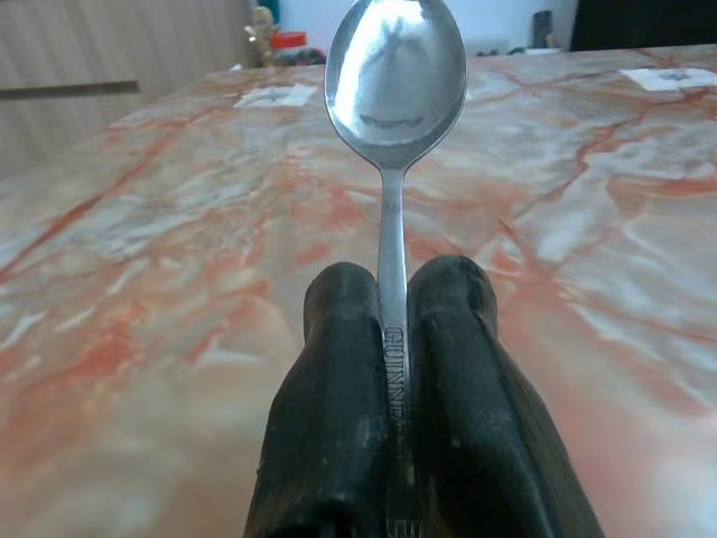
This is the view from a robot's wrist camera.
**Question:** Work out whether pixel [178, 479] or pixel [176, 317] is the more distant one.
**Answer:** pixel [176, 317]

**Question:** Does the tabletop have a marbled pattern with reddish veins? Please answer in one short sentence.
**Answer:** Yes, the tabletop has a marbled pattern with reddish veins.

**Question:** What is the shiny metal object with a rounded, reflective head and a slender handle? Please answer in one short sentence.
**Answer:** It is a spoon.

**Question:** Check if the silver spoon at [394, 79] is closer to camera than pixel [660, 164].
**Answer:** yes

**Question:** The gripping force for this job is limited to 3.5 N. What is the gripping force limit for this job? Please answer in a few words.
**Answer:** 3.5 N

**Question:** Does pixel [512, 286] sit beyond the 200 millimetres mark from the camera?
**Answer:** yes

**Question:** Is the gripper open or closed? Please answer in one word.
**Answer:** Closed

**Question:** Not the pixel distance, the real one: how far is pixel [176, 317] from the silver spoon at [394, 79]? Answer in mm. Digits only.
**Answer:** 182

